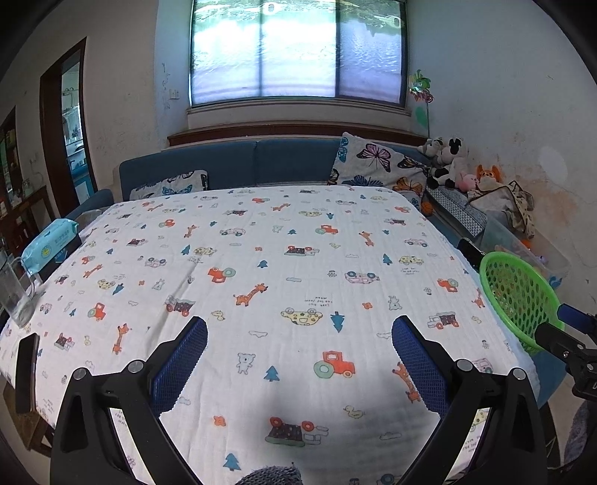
From the blue sofa seen at x=254, y=160 to the printed cloth seen at x=261, y=261 it is 108.5 cm.
Between pixel x=401, y=232 and the printed cloth seen at x=261, y=261, the object deeper in the scene is pixel x=401, y=232.
Comparing how far pixel x=384, y=184 and pixel x=377, y=420 are from the camera, the nearer is pixel x=377, y=420.
